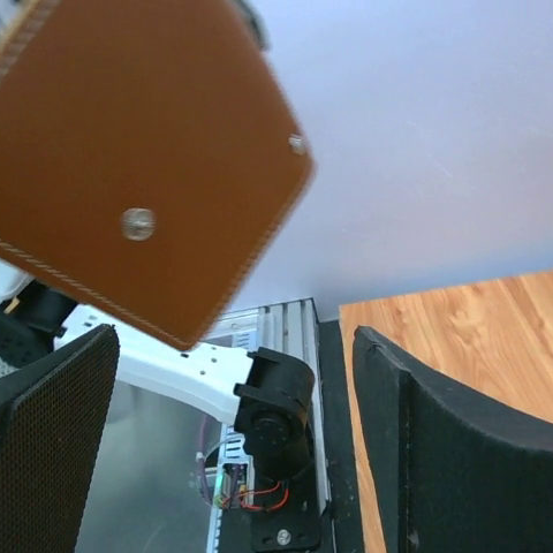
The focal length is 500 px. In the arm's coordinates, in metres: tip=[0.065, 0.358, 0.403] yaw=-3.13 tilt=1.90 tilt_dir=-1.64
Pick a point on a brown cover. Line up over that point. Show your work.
Brown cover: pixel (118, 112)
Where the gripper would land: (234, 338)
Error right in the image ≈ -0.007 m
Error up in the image ≈ -0.012 m (as if seen from straight overhead; perspective puts the point's pixel above the landing spot)
Image right, in the arm's axes = (cos(yaw), sin(yaw)) = (cos(-3.13), sin(-3.13)) = (-1.000, -0.012)
Image up, in the arm's axes = (-sin(yaw), cos(yaw)) = (0.012, -1.000)
Move = error right × image right + error up × image up = -0.007 × (-1.000, -0.012) + (-0.012) × (0.012, -1.000) = (0.007, 0.012) m
New position = tip + move = (0.065, 0.358) + (0.007, 0.012) = (0.072, 0.370) m
Distance to move = √(0.007² + 0.012²) = 0.014 m
Lined up to begin with (within 0.02 m)? 0.014 < 0.02, so yes
